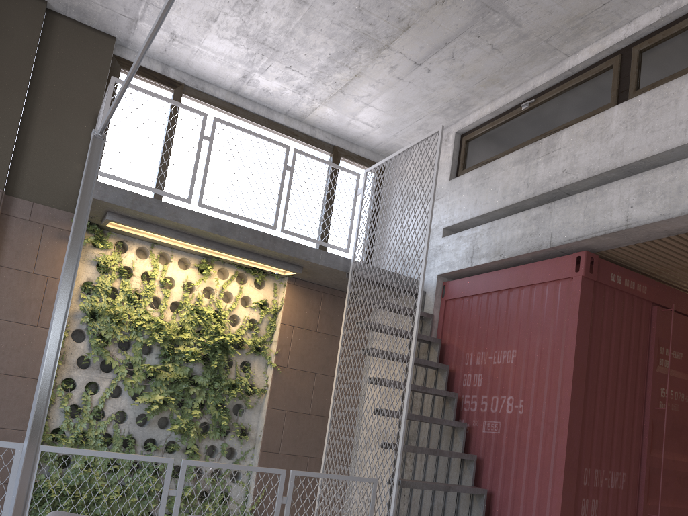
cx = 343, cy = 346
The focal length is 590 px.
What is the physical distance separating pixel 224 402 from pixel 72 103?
11.4 feet

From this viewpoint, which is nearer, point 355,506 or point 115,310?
point 115,310

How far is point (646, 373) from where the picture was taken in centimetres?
550

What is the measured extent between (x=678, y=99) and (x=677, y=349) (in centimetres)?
238

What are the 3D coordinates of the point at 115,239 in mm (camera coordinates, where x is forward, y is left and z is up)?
(6263, 2425, 1140)

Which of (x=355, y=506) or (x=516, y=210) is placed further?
(x=355, y=506)

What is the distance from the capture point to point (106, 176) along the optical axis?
5.29 m

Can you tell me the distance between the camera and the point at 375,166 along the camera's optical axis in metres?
6.33

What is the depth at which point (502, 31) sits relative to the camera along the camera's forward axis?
5.34 m

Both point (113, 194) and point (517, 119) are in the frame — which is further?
point (517, 119)

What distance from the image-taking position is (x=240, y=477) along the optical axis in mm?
6871

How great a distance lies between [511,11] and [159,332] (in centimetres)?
453

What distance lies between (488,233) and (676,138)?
196 centimetres

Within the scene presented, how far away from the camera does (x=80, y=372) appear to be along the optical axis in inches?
238

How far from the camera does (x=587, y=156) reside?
513cm

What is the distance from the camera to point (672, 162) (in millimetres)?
4411

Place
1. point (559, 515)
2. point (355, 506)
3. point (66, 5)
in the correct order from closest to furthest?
point (559, 515)
point (66, 5)
point (355, 506)

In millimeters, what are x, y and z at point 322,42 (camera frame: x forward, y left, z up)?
(5856, 217, 3023)

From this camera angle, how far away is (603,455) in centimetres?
513

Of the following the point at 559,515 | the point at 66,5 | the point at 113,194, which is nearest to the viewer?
the point at 559,515

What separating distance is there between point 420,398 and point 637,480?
2246 mm

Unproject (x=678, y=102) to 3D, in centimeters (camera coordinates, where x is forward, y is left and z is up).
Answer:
(446, -254, 185)

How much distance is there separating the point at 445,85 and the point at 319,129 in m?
1.91
